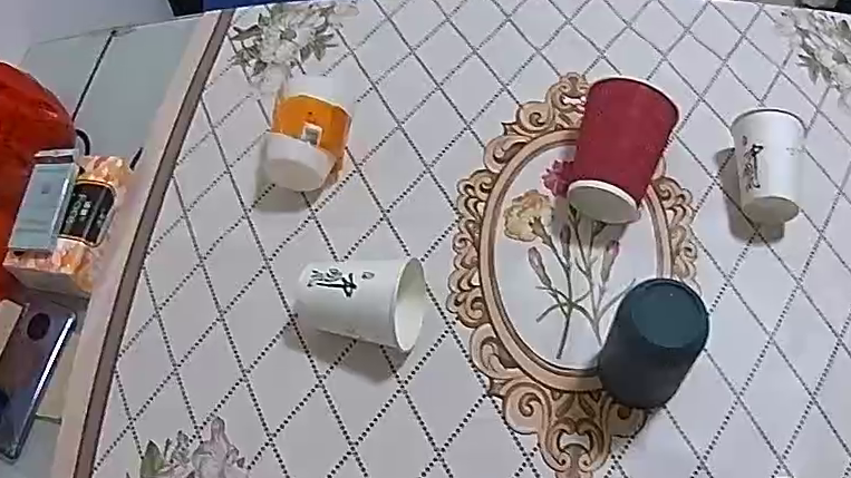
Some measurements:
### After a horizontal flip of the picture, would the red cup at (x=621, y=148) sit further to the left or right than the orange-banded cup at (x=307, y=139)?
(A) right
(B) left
B

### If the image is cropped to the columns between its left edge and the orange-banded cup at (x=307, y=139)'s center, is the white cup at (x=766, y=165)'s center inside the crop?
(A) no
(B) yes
A

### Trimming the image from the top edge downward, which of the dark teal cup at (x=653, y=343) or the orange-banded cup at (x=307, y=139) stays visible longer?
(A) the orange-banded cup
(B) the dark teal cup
B

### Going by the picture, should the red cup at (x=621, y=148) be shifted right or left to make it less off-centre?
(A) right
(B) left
B

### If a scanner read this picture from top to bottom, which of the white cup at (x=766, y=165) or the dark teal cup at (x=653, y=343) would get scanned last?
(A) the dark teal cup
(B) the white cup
A

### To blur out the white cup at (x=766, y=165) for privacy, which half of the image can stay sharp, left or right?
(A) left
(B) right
A

